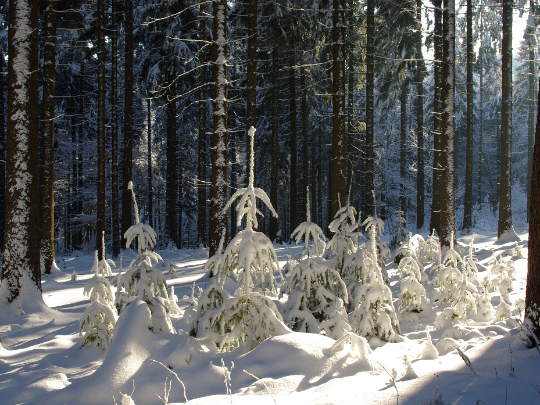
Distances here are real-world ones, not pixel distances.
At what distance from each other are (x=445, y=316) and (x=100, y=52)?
15122 mm

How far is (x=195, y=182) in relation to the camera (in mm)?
24818

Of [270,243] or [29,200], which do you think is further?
[29,200]

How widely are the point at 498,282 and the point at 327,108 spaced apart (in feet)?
78.0

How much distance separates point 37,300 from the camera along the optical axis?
7426 mm

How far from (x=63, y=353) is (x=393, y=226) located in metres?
12.5

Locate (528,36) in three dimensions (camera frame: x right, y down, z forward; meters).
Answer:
(12.24, -7.84, 16.97)

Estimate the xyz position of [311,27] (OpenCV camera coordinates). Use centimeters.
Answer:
(221, -936, 1924)

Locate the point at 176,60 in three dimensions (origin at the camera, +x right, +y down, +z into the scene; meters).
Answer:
(-4.82, -7.34, 18.55)

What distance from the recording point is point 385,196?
114 ft

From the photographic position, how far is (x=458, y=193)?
40.7 meters

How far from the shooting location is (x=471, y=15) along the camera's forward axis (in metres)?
18.6

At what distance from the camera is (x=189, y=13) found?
715 inches

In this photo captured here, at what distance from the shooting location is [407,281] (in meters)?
6.38

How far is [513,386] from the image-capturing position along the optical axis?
9.26 feet

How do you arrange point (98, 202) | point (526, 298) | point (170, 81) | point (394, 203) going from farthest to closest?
point (394, 203) → point (170, 81) → point (98, 202) → point (526, 298)

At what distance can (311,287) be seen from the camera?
5.33 meters

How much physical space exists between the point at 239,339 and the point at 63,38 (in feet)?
77.8

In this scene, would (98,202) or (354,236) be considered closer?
(354,236)

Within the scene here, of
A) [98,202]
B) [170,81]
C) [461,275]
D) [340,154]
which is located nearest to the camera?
[461,275]

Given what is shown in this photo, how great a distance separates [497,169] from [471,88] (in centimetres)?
2298

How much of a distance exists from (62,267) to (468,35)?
22353 mm

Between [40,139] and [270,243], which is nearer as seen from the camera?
[270,243]
